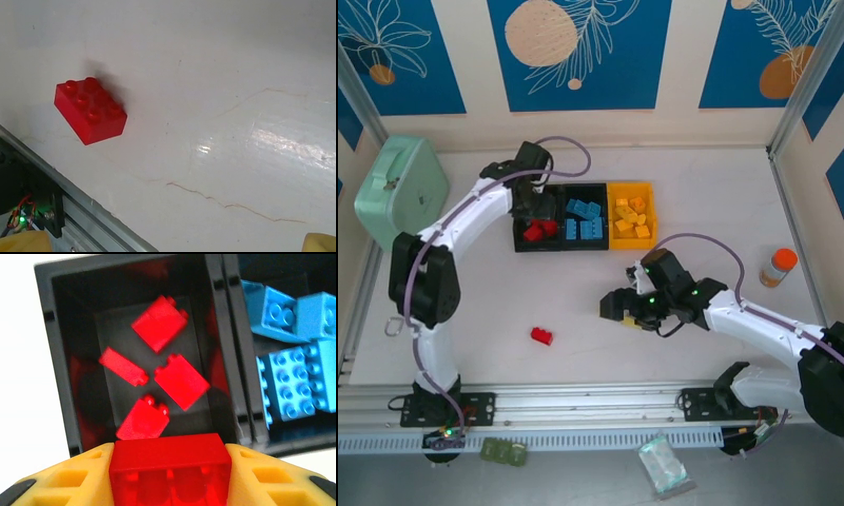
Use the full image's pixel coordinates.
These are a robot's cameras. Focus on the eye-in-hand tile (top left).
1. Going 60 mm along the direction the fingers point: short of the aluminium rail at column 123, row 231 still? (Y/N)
Y
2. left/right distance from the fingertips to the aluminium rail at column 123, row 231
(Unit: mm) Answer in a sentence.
Lining my fingers up with the aluminium rail at column 123, row 231 takes a sideways move of 45 mm left.
